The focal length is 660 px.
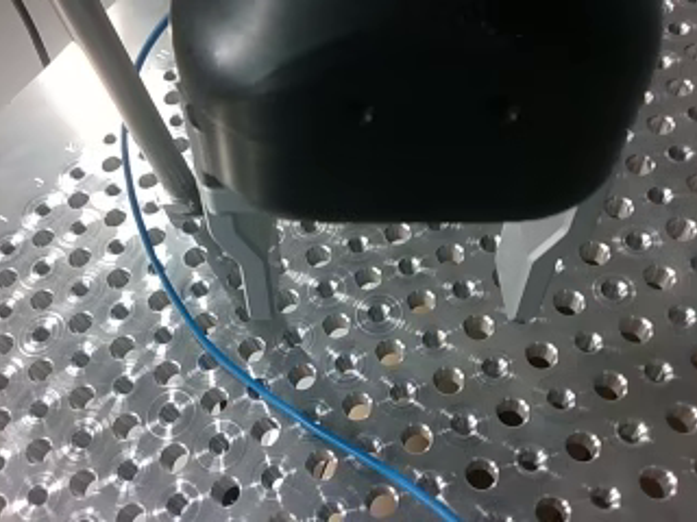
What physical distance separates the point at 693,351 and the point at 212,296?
149mm

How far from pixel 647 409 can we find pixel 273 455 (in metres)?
0.106

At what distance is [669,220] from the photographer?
213mm

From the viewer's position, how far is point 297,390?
0.202 metres

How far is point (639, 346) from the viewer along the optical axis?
0.192 meters

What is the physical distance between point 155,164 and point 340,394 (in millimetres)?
102

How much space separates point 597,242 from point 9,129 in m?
0.243

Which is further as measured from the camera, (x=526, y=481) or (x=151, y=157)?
(x=151, y=157)

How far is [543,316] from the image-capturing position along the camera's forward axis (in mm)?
201

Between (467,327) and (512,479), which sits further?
(467,327)

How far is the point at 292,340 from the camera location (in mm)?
211

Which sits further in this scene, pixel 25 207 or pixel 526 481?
pixel 25 207

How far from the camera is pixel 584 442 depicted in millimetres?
184

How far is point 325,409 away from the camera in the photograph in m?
0.197

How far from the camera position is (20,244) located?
0.823ft

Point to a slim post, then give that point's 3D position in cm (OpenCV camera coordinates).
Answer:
(127, 103), at (-6.8, -4.8, 20.4)

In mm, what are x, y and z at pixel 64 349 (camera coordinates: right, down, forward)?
(-96, 30, 223)

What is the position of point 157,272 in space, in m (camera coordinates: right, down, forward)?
(-0.066, 0.004, 0.229)
